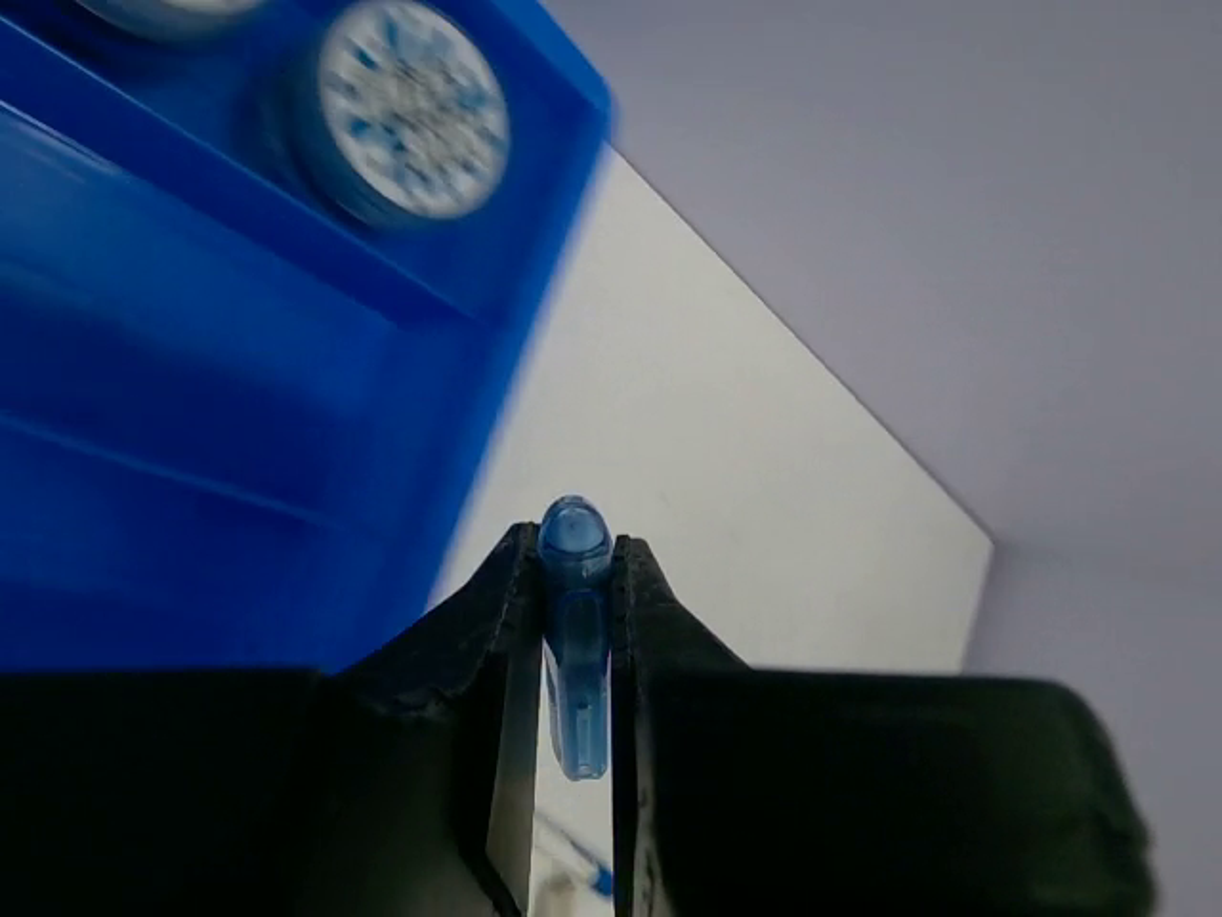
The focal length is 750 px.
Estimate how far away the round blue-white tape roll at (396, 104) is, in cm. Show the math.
Real size ≈ 6.6 cm
Opposite edges: (326, 195), (474, 48)
Apparent size = sqrt((474 - 326)^2 + (195 - 48)^2) = 209 px
Depth = focal length * real size / apparent size = 750 * 6.6 / 209 = 23.7 cm
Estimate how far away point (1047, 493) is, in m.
0.666
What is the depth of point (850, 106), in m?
0.303
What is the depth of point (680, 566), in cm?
46.6
